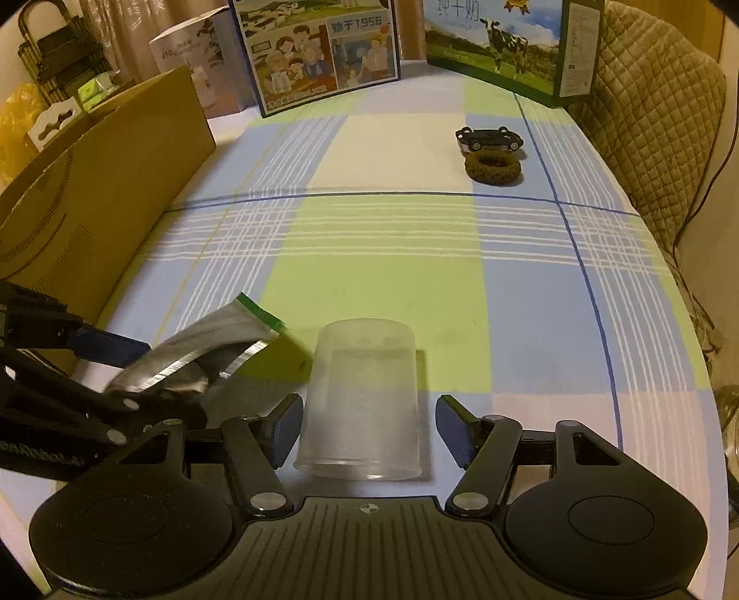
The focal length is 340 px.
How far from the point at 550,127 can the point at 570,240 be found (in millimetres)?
214

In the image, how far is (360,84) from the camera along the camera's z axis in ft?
1.43

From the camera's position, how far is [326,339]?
0.501 ft

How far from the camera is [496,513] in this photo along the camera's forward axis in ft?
0.18

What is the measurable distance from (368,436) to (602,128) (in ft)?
2.26

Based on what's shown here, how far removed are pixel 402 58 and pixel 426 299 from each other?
0.59 m

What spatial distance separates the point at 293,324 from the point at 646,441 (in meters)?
0.23

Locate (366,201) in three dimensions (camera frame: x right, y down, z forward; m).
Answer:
(-0.002, -0.099, 0.276)

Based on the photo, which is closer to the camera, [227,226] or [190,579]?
[190,579]

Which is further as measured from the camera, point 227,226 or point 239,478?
point 227,226

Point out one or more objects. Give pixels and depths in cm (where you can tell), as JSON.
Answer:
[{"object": "clear plastic cup", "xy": [363, 406]}, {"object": "checked tablecloth", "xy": [393, 249], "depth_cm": 24.0}]

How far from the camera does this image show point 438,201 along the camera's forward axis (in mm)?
265

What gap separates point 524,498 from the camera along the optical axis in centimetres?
5.5

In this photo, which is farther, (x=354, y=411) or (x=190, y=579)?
(x=354, y=411)

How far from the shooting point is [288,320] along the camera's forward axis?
21.5cm

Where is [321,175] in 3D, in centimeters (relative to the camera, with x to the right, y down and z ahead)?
(-4.5, -13.8, 30.8)

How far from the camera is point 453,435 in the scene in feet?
0.36

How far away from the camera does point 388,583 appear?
1.55 inches
